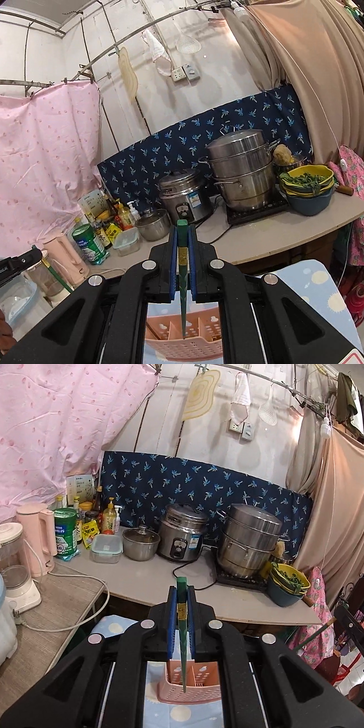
Tell me if the stacked steel steamer seen at [248, 538] is farther away than the blue dotted cloth seen at [114, 624]. (Y/N)
Answer:
Y
the green chopstick seen at [182, 632] or the rice cooker seen at [181, 534] nearer to camera
Answer:
The green chopstick
is the surface at [81, 562] behind the surface at [312, 595] depth-wise
(Y/N)
Answer:
N
